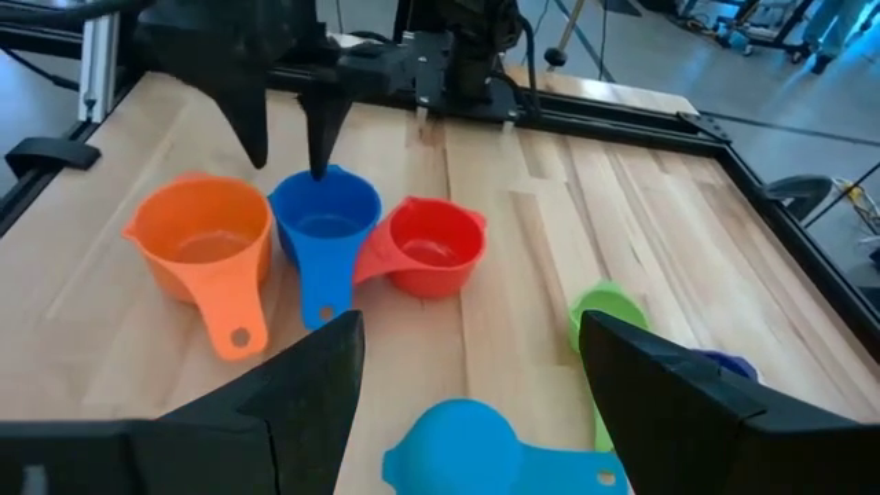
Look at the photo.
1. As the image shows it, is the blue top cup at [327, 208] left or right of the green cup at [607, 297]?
Left.
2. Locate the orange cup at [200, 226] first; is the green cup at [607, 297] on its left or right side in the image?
Right.
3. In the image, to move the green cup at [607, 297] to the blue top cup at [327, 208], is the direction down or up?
Up.
